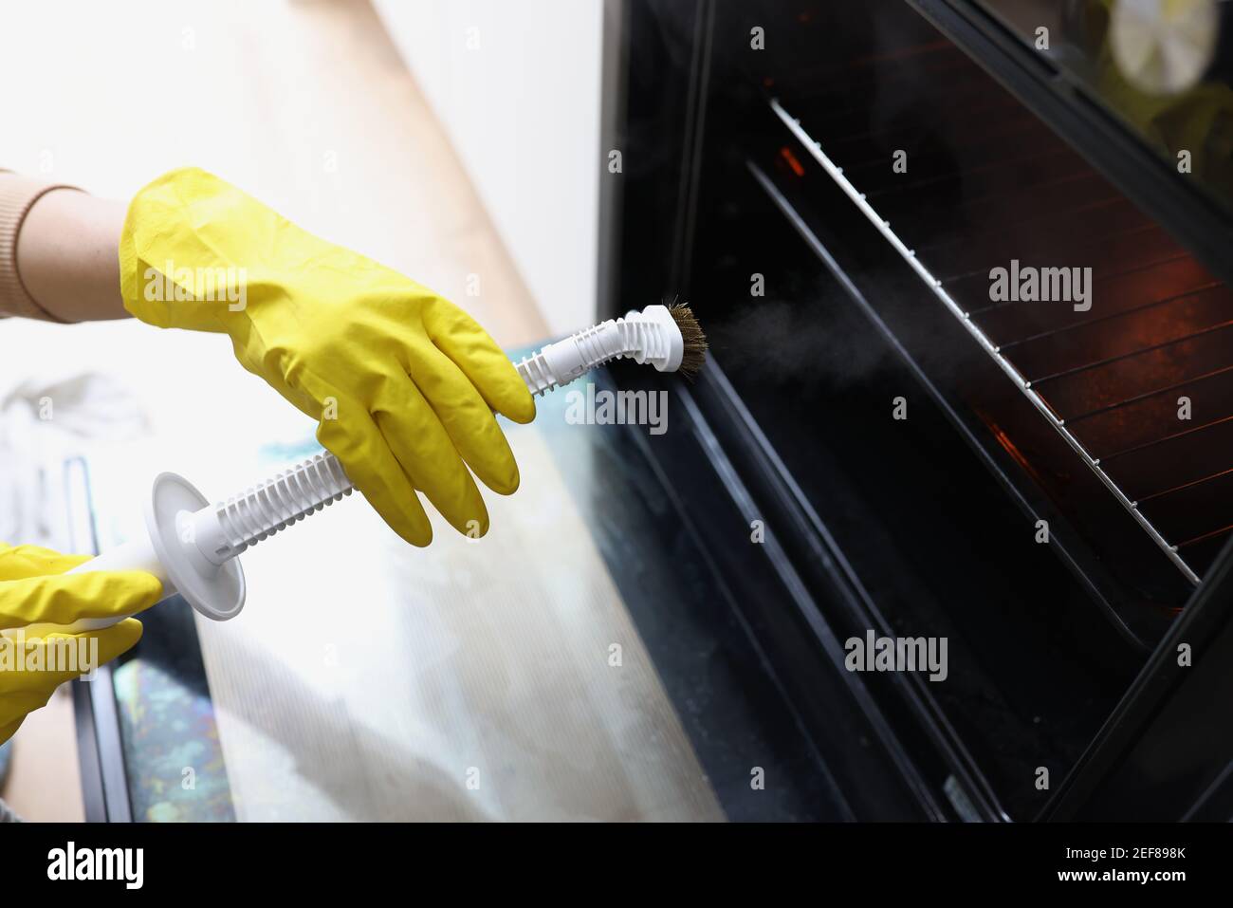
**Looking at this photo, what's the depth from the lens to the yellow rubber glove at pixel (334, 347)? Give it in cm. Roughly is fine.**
About 69 centimeters.

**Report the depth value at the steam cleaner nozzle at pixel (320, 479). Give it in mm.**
About 680 millimeters.

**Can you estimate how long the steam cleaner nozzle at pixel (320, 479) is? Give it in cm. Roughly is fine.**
About 33 centimeters.

